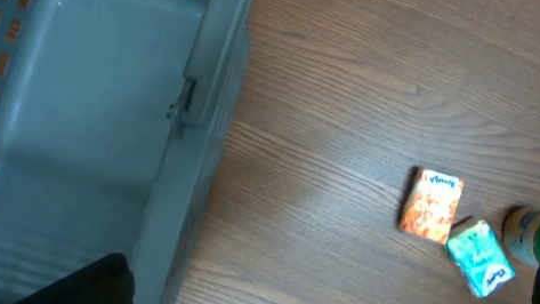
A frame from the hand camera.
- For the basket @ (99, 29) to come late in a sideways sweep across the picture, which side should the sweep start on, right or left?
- Right
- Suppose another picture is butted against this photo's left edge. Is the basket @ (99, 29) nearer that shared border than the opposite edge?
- Yes
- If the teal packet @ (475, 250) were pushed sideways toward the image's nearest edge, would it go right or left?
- Right
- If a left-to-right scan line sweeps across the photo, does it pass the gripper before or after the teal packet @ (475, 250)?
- Before
